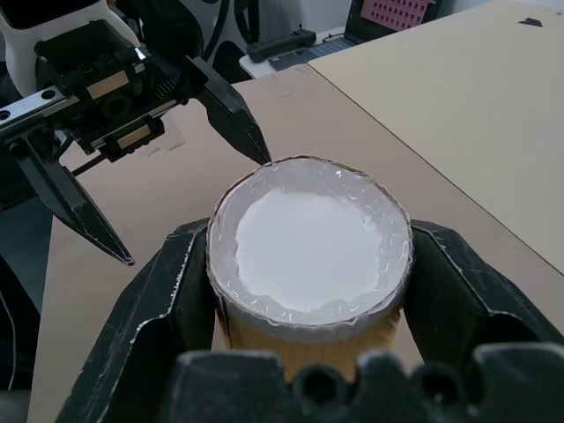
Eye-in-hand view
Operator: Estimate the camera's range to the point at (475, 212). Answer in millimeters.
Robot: Close to 324 millimeters.
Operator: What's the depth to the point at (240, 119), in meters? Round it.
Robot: It's 0.18 meters away.
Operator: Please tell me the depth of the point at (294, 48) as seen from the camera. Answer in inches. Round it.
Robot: Around 43 inches.
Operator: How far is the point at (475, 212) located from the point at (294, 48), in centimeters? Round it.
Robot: Straight line: 94 centimeters.
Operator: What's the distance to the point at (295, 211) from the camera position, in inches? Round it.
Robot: About 4 inches from the camera.
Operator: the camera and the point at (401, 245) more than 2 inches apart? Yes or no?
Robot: yes
